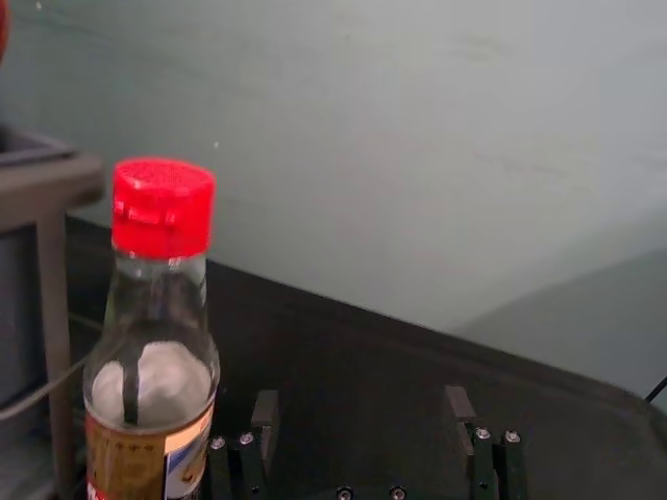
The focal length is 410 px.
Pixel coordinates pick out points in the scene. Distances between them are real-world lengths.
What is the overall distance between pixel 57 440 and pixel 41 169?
11.8cm

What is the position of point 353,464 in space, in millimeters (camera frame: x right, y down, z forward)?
(13, 133, 255)

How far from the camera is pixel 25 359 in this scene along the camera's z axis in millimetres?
156

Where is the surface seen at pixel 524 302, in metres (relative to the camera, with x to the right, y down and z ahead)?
(0.329, 0.089, 0.701)

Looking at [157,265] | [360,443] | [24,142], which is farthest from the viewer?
[360,443]

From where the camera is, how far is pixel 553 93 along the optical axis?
1.880 ft

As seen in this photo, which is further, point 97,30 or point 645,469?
point 97,30

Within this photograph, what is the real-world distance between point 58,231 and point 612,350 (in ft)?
2.716

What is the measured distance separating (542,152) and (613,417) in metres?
0.394

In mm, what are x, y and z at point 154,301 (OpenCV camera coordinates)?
(-57, 16, 130)

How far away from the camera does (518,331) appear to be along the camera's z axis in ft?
2.375

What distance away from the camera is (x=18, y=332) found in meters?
0.148

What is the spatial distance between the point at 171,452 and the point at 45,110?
803 millimetres

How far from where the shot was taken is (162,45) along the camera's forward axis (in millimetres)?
646

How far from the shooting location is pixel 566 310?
0.693 metres

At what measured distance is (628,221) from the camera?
2.028 feet

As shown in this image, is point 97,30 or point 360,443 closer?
point 360,443

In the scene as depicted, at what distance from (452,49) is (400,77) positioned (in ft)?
0.262

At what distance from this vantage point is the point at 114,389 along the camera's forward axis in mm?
138

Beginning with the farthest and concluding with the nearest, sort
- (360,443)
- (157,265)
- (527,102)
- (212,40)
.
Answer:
(212,40)
(527,102)
(360,443)
(157,265)

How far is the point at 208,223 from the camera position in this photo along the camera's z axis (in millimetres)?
129

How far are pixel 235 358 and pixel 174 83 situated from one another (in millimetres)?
536

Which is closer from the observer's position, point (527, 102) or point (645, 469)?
point (645, 469)
